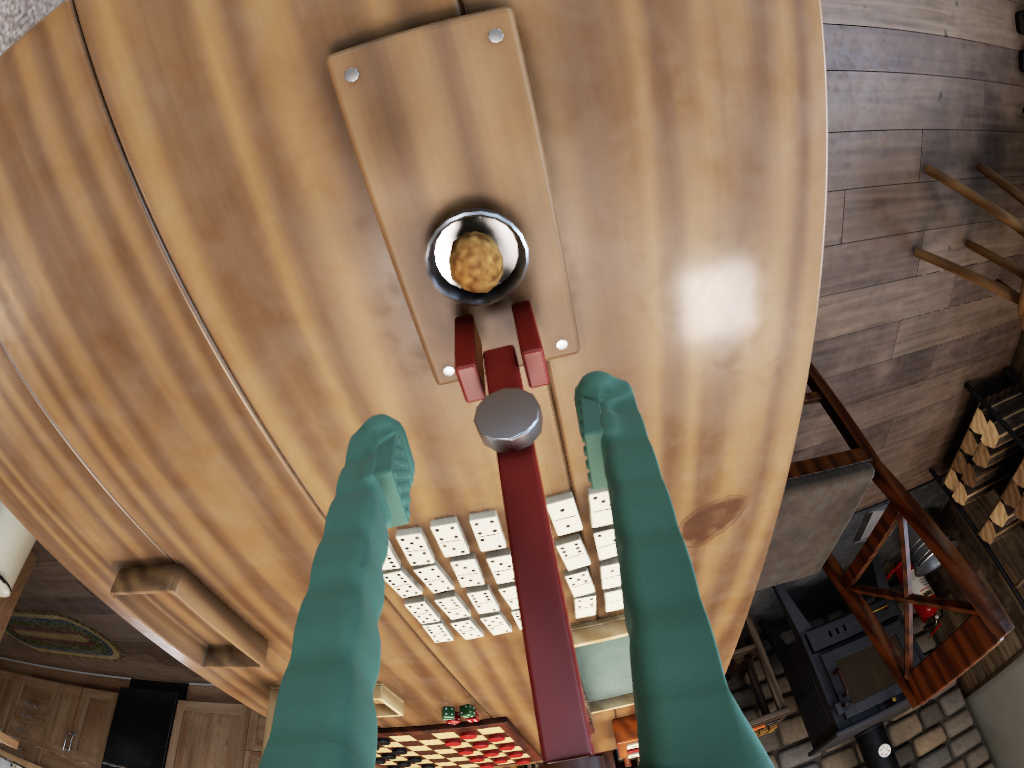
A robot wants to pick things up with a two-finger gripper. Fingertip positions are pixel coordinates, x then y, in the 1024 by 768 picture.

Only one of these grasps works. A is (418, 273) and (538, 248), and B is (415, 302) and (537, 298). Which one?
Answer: A

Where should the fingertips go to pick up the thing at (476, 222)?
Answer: [[408, 256], [543, 249]]

